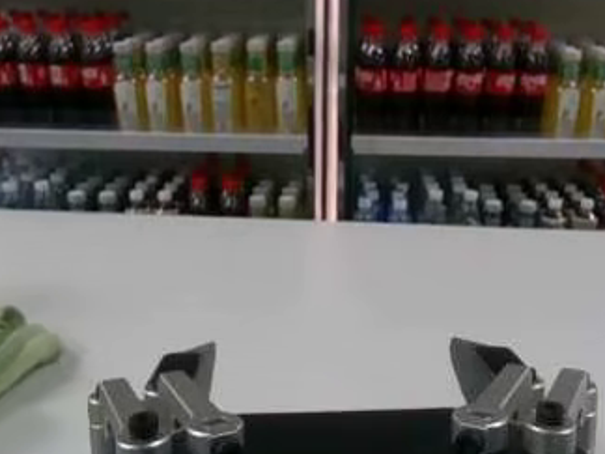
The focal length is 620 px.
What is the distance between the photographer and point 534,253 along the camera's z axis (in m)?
0.538

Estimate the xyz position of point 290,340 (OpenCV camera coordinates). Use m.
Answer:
(-0.007, 0.074, 0.400)

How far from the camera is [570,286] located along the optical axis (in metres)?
0.474

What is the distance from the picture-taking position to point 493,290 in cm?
46.8

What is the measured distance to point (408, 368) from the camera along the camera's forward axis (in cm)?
36.7

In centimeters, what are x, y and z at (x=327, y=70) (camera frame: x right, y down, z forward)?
(5.3, -31.1, 125.9)

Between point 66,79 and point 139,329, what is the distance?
1172 millimetres

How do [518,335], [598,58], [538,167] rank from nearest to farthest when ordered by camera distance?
[518,335] < [598,58] < [538,167]

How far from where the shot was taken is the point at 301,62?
4.626 feet

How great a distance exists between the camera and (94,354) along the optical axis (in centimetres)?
38.8

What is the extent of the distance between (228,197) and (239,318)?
3.477ft

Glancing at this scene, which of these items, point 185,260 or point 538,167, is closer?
point 185,260

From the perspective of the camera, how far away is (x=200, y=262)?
525 millimetres

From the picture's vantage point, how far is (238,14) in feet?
5.464

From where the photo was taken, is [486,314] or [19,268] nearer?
[486,314]

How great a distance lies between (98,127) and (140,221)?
91.0 cm

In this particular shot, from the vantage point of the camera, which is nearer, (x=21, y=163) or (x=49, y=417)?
(x=49, y=417)

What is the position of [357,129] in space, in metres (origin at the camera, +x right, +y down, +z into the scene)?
(0.125, -0.214, 1.393)

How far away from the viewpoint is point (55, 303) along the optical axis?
1.491 ft

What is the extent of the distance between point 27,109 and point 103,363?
4.174 feet

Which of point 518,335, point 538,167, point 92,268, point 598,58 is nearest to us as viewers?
point 518,335

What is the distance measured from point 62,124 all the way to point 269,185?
1.619 feet

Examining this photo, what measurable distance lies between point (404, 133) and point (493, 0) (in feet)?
1.610
